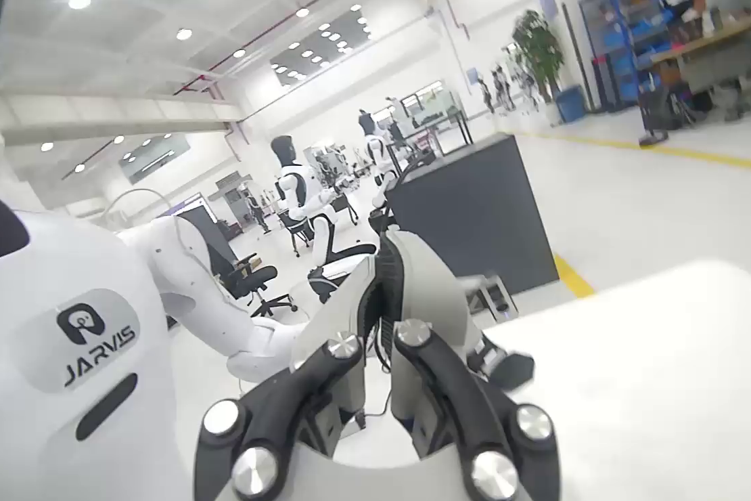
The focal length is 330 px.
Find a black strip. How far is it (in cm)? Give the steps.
Pixel: (121, 392)
Opposite edges: (75, 437), (137, 375)
Apparent size = sqrt((137 - 75)**2 + (437 - 375)**2) = 88 px
Real size ~ 6.6 cm
Distance = focal length * real size / apparent size = 330 * 6.6 / 88 = 24.8 cm
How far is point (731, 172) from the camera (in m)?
2.124
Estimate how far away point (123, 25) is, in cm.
375.3
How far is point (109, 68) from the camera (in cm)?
420.6
